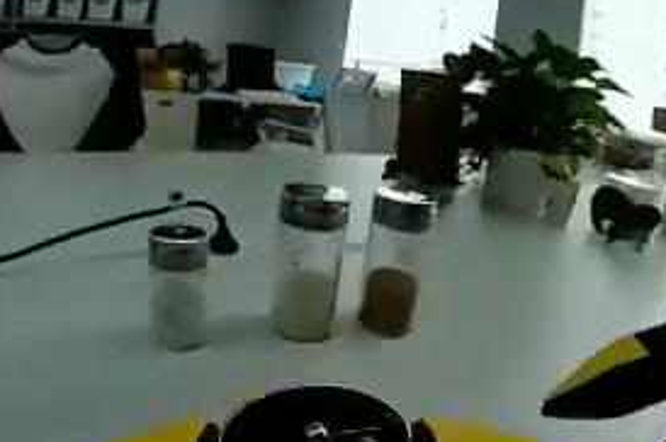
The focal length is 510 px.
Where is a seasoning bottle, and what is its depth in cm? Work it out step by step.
Pixel: (312, 210)
Opposite edges: (305, 341), (316, 186)
Apparent size = √((316 − 305)² + (341 − 186)²) = 155 px
Real size ≈ 12.7 cm
Depth = focal length × real size / apparent size = 510 × 12.7 / 155 = 41.8 cm
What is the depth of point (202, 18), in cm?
499.1
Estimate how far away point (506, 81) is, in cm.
93.0
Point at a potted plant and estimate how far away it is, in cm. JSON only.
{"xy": [533, 108], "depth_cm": 90.9}
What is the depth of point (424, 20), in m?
3.545
